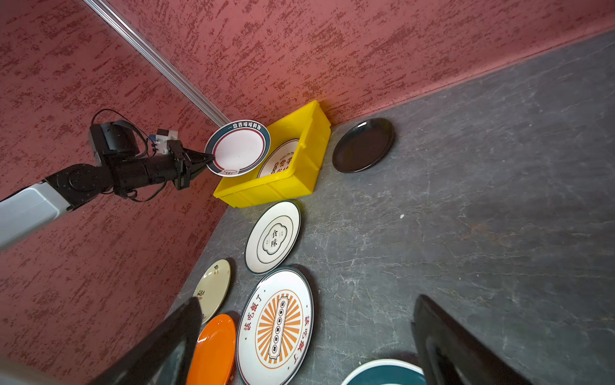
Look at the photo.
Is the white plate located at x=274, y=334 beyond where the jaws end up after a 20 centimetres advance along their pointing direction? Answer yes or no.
no
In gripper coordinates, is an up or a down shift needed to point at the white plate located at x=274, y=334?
Shift down.
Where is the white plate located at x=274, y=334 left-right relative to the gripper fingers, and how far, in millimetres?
It comes to 48 millimetres left.
